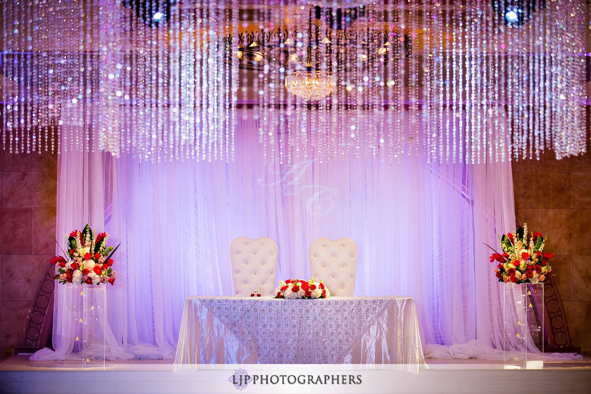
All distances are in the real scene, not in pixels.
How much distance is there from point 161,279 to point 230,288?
0.78 m

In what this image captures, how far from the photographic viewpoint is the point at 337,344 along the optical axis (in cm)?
423

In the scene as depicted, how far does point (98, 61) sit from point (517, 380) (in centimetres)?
473

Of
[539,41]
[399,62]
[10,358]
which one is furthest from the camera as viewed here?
[10,358]

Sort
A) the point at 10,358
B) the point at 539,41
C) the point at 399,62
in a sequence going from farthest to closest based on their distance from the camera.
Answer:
the point at 10,358 → the point at 399,62 → the point at 539,41

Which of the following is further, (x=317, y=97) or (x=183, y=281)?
(x=183, y=281)

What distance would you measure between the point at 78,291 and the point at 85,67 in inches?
86.5

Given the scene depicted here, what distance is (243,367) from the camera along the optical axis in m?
4.20

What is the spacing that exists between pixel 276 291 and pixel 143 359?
194 centimetres

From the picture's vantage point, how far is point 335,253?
17.0 ft

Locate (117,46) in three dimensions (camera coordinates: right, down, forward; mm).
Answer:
(-1380, -1165, 3898)

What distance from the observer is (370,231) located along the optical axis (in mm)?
5887

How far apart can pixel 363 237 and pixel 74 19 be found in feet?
12.3

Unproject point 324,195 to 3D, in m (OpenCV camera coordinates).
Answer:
(0.34, -0.02, 5.90)

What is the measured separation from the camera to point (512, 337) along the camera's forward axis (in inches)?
191

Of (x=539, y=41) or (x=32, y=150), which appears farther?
(x=32, y=150)

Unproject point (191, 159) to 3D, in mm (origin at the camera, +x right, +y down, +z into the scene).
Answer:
(-1219, -437, 5875)

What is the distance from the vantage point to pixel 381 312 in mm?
4266

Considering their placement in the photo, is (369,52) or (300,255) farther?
(300,255)

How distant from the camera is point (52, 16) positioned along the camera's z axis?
358 centimetres

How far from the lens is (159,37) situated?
4078 mm

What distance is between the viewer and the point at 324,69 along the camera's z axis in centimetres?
383

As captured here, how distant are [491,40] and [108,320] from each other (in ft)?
15.7
